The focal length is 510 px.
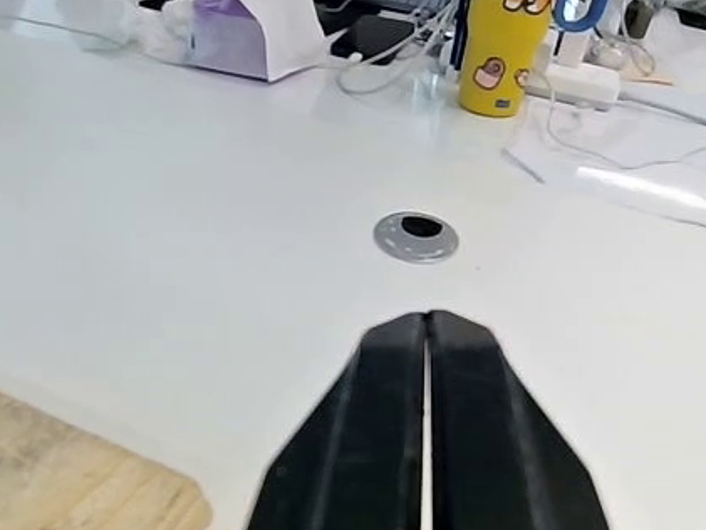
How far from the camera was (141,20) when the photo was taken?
1.926 feet

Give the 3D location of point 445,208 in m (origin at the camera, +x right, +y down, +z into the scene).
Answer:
(0.070, -0.042, 0.380)

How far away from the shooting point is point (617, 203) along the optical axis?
40.7cm

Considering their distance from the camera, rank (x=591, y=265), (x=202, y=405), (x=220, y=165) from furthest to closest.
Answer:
(x=220, y=165), (x=591, y=265), (x=202, y=405)

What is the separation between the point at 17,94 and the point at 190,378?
367 millimetres

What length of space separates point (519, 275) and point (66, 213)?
28.3 cm

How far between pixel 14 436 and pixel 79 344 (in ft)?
0.23

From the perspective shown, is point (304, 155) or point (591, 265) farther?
point (304, 155)

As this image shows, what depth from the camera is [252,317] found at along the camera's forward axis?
0.27m

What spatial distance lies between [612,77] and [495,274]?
17.00 inches

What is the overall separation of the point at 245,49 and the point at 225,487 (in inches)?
18.10

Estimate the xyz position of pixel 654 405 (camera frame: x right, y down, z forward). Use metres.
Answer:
(0.151, 0.070, 0.236)

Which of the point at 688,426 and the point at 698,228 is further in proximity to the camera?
the point at 698,228

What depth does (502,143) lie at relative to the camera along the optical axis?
0.49 m

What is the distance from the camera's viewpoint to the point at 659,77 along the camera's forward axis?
28.17 inches

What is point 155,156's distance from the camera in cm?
40.7

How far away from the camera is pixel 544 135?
512mm

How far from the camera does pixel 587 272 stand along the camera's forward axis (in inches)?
12.81

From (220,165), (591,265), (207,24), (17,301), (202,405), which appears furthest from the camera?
(207,24)

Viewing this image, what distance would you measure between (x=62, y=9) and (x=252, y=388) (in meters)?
0.66

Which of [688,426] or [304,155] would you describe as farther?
[304,155]

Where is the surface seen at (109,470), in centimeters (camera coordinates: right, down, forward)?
(-8.0, 6.8, 17.3)

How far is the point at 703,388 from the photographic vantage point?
0.25 metres
